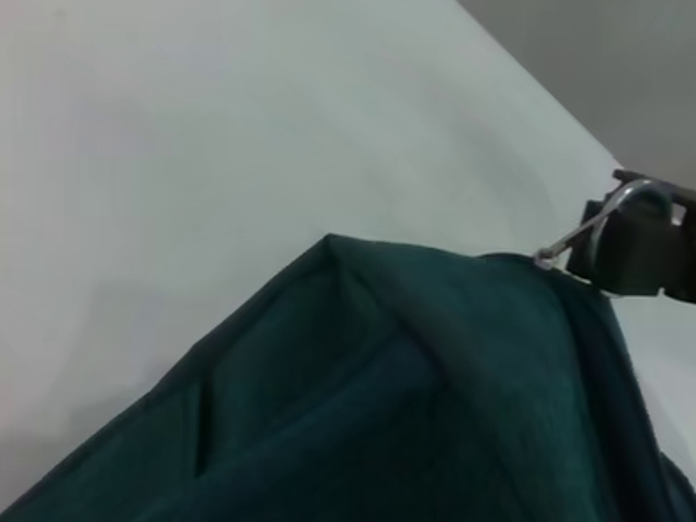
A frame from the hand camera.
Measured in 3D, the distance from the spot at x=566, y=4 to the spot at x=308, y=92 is 103 cm.
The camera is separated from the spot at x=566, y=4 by 152 cm.
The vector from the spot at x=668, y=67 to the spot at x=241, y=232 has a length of 118 cm.
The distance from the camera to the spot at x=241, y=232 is 48 cm.
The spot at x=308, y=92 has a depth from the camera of 58 cm.
